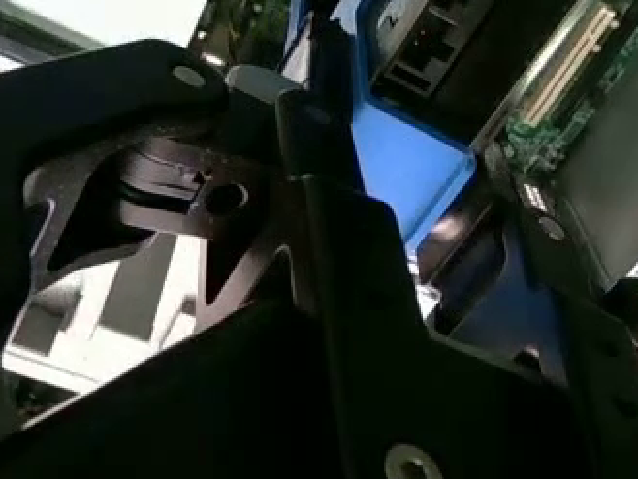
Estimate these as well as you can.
Question: Between the point at (450, 76) and the point at (66, 177), which is at greater depth?
Answer: The point at (450, 76).

Question: How far does the camera sit from the point at (181, 26)?
Answer: 0.303 m.

Question: how far between the point at (132, 12) and the point at (181, 26)
Answer: 0.020 m.

Question: Depth estimate for the point at (132, 12), please.
Answer: 0.299 m.

Question: Next: the point at (165, 72) or the point at (379, 361), which is closer to the camera?
Answer: The point at (379, 361).

